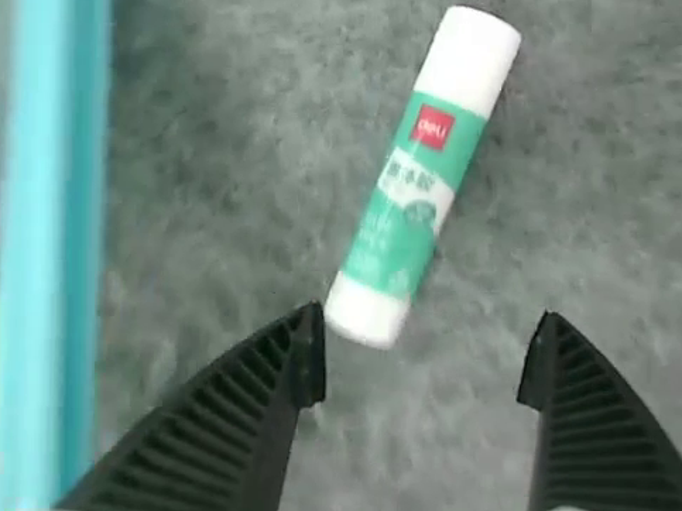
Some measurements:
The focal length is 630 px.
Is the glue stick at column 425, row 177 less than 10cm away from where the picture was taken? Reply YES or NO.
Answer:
NO
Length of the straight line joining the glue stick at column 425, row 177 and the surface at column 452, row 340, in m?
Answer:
Estimated: 0.049m.
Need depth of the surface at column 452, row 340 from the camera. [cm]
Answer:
It's about 17.8cm away.
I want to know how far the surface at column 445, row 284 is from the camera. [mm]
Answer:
Looks like 177mm.
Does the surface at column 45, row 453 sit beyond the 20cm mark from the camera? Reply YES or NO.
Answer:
NO
